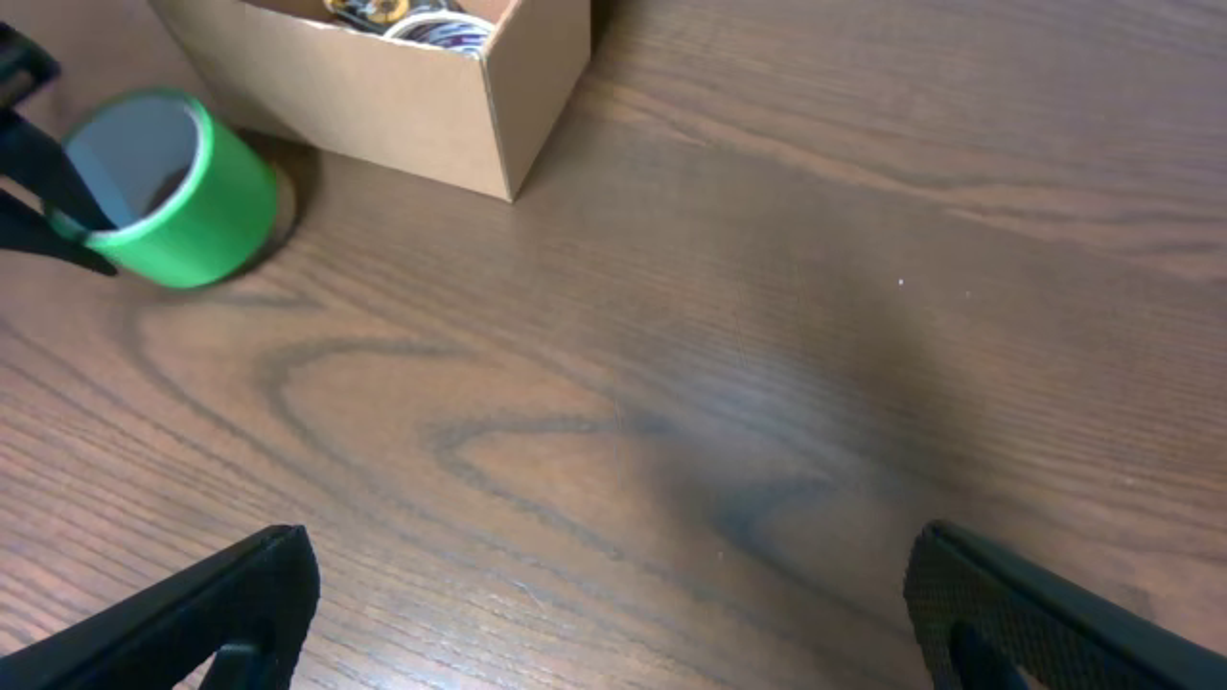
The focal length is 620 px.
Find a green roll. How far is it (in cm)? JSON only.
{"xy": [194, 200], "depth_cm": 28.1}
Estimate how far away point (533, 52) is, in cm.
32.0
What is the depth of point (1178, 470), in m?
0.291
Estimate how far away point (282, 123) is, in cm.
36.7
